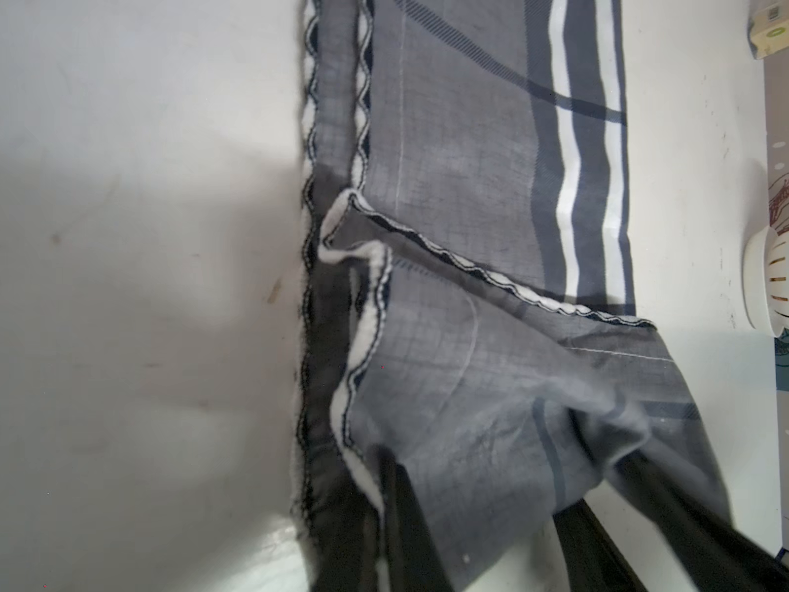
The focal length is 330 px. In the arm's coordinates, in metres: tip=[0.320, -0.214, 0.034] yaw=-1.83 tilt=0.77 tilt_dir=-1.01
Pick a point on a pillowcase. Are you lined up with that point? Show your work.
Pillowcase: pixel (453, 153)
Spot straight below the gripper: (349, 452)
Error right in the picture ≈ 0.037 m
Error up in the picture ≈ 0.101 m
Picture right, in the arm's axes = (cos(yaw), sin(yaw)) = (cos(-1.83), sin(-1.83)) = (-0.256, -0.967)
Picture up, in the arm's axes = (-sin(yaw), cos(yaw)) = (0.967, -0.256)
Move = error right * picture right + error up * picture up = 0.037 * (-0.256, -0.967) + 0.101 * (0.967, -0.256) = (0.088, -0.062) m
Target = tip + move = (0.320, -0.214) + (0.088, -0.062) = (0.408, -0.276) m
Distance to move = sqrt(0.088^2 + (-0.062)^2) = 0.108 m
Lined up (within 0.02 m)? 0.108 >= 0.02, so no
